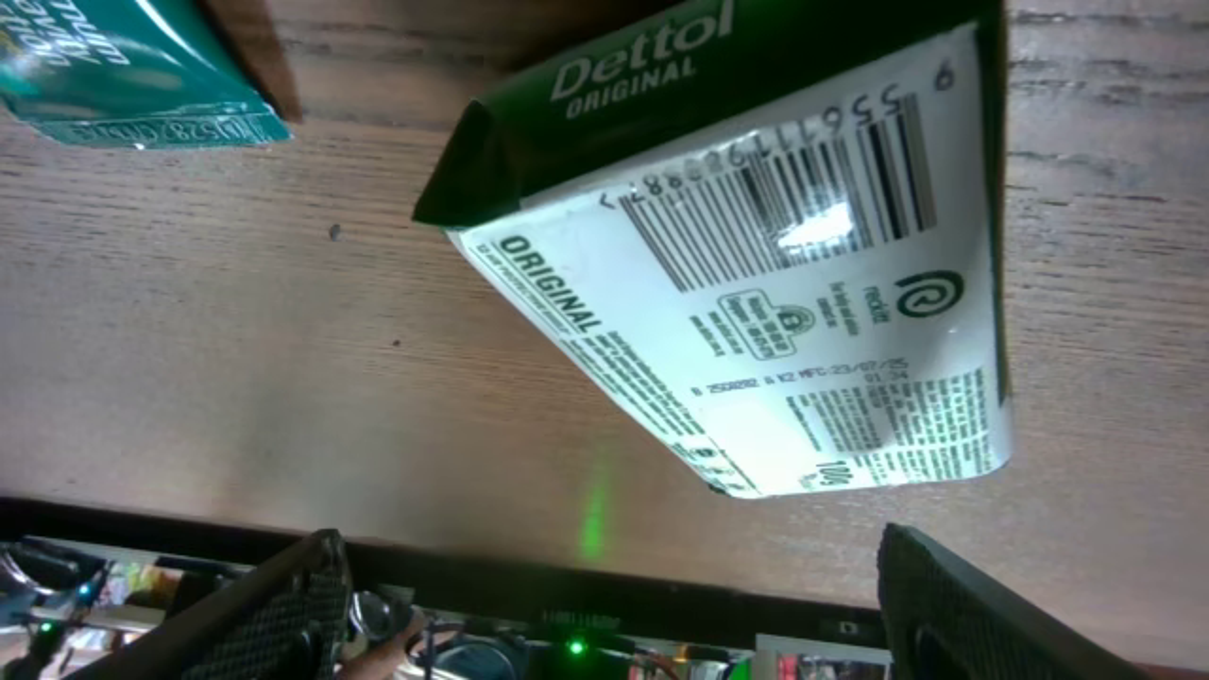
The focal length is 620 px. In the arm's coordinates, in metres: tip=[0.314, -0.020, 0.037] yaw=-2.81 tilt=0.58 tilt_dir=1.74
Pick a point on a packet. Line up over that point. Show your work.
Packet: pixel (794, 284)
Spot straight below the gripper: (626, 310)
Gap right in the picture ≈ 0.018 m
Gap up in the picture ≈ 0.048 m
Picture right, in the arm's axes = (cos(yaw), sin(yaw)) = (cos(-2.81), sin(-2.81)) = (-0.946, -0.326)
Picture up, in the arm's axes = (-sin(yaw), cos(yaw)) = (0.326, -0.946)
Move = gap right × picture right + gap up × picture up = 0.018 × (-0.946, -0.326) + 0.048 × (0.326, -0.946) = (-0.001, -0.051) m
New position = tip + move = (0.314, -0.020) + (-0.001, -0.051) = (0.313, -0.071) m
Distance to move = √((-0.001)² + (-0.051)²) = 0.051 m
Lined up already (within 0.02 m)? 0.051 ≥ 0.02, so no
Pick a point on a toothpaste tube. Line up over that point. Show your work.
Toothpaste tube: pixel (114, 68)
Spot straight below the gripper: (626, 310)
Gap right in the picture ≈ -0.064 m
Gap up in the picture ≈ 0.054 m
Picture right, in the arm's axes = (cos(yaw), sin(yaw)) = (cos(-2.81), sin(-2.81)) = (-0.946, -0.326)
Picture up, in the arm's axes = (-sin(yaw), cos(yaw)) = (0.326, -0.946)
Move = gap right × picture right + gap up × picture up = -0.064 × (-0.946, -0.326) + 0.054 × (0.326, -0.946) = (0.078, -0.030) m
New position = tip + move = (0.314, -0.020) + (0.078, -0.030) = (0.392, -0.050) m
Distance to move = √(0.078² + (-0.030)²) = 0.084 m
Lined up already (within 0.02 m)? 0.084 ≥ 0.02, so no
